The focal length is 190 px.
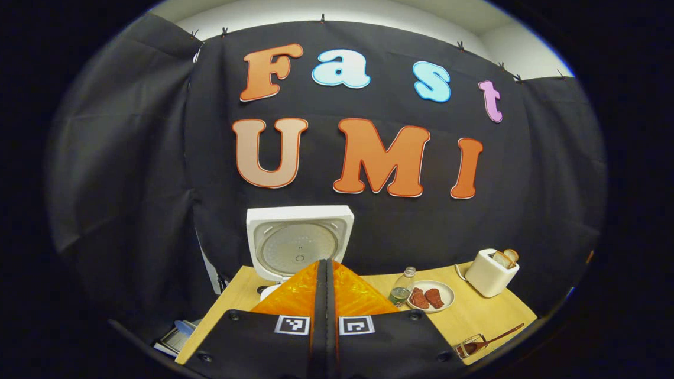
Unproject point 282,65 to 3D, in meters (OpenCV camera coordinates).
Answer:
(-0.222, -0.594, 0.614)

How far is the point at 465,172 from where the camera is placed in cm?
69.9

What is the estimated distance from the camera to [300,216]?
15.01 inches

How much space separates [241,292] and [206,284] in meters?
0.520

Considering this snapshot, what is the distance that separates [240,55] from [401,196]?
1041mm

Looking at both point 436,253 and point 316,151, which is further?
point 436,253

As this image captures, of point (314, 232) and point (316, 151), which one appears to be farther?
point (316, 151)

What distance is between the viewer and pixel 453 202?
0.726 meters

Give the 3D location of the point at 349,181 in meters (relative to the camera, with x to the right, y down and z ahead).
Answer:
(0.048, -0.033, 0.710)

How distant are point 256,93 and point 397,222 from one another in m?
0.848

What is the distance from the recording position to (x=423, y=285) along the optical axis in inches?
23.77

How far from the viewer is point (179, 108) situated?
1.901 feet

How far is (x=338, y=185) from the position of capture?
0.714 metres

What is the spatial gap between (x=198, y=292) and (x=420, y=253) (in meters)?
1.184

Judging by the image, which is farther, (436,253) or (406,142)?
(436,253)

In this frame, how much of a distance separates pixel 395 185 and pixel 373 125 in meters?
0.275

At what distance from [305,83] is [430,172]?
648mm

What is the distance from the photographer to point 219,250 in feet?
2.691

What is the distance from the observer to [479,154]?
67.9cm

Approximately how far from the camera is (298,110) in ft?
2.158

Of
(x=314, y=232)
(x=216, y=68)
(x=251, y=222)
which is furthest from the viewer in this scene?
(x=216, y=68)

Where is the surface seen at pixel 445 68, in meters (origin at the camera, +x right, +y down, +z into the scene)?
(0.528, -0.633, 0.602)

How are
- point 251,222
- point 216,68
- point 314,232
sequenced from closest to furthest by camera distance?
point 251,222, point 314,232, point 216,68
